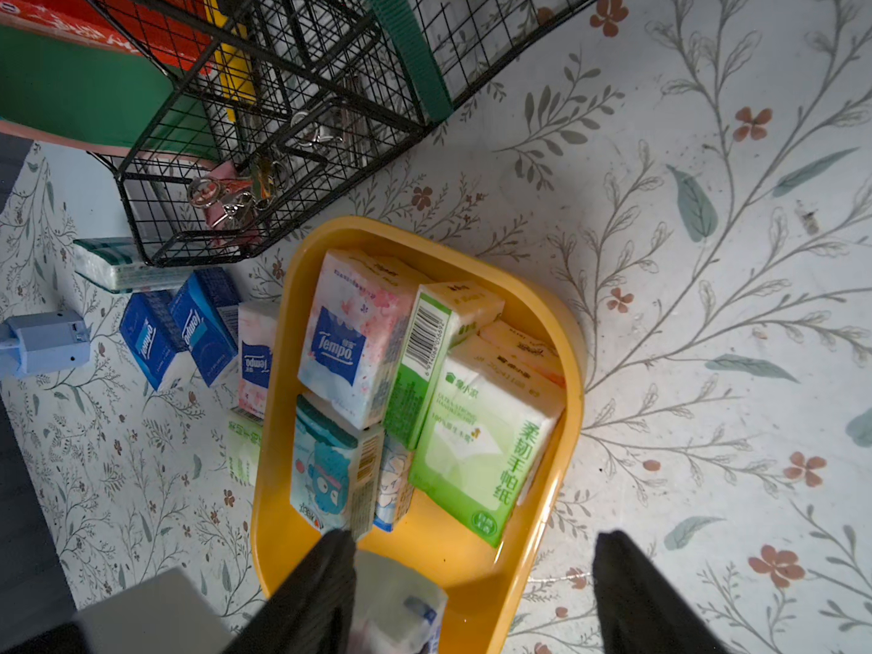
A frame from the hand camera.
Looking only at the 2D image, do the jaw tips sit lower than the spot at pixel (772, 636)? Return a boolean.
False
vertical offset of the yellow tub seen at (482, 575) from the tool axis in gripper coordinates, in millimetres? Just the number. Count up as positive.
-170
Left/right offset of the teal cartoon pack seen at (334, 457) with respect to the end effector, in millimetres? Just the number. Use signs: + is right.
-78
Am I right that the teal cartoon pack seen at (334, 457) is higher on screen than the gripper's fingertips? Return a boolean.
True
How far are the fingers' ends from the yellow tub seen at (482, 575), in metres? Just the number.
0.201
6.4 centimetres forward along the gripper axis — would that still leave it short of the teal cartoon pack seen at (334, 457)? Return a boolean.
True
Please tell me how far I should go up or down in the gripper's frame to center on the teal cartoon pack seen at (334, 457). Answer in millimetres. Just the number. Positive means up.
-74
